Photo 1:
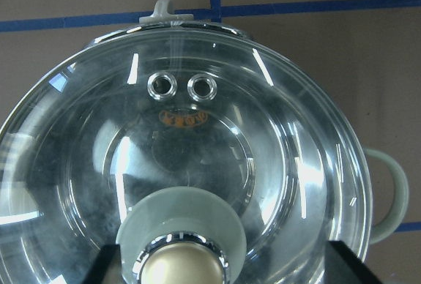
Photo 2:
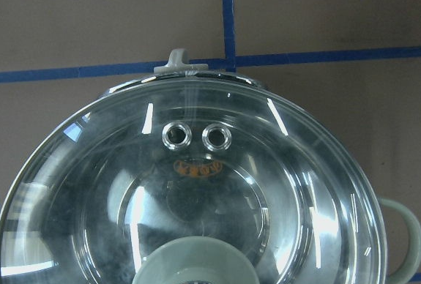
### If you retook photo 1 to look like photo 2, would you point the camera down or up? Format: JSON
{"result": "up"}

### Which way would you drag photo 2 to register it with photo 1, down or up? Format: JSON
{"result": "up"}

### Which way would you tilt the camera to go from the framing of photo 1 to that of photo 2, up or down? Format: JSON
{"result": "up"}

